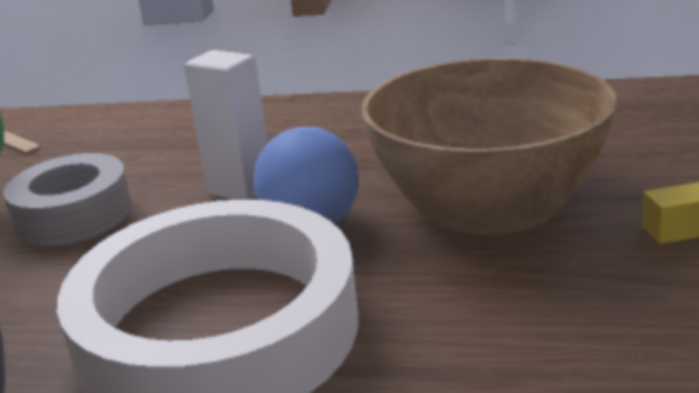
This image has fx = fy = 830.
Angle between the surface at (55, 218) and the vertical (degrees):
0
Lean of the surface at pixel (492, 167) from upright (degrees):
11
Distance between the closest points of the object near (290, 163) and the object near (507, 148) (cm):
0.8
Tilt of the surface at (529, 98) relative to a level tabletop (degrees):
70
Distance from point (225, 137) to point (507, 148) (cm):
12.8
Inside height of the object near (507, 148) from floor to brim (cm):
3.7
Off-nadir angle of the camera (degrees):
62
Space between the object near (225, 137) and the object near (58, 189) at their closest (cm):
3.5
